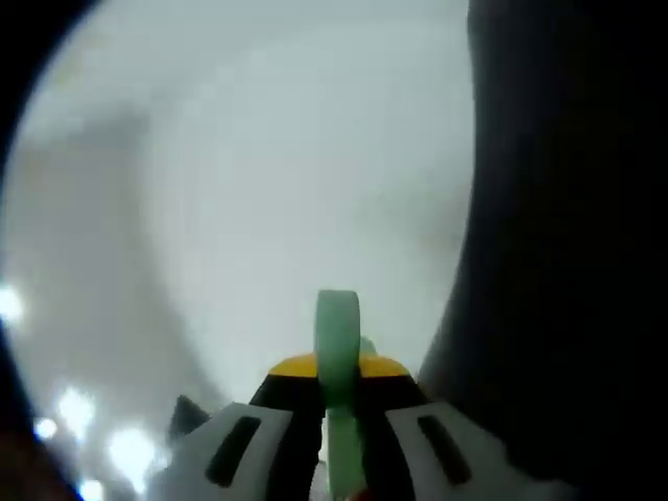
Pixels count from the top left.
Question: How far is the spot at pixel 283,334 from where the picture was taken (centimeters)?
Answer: About 80 cm from the camera.

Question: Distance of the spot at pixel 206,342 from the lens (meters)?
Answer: Looks like 1.18 m.

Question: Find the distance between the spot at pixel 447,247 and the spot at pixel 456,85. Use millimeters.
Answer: I'd say 385 mm.

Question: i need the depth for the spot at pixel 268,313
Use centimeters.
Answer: That's 78 cm.

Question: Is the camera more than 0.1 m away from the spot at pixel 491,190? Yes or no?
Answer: Yes.

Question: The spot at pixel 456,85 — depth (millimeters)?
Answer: The depth is 324 mm.

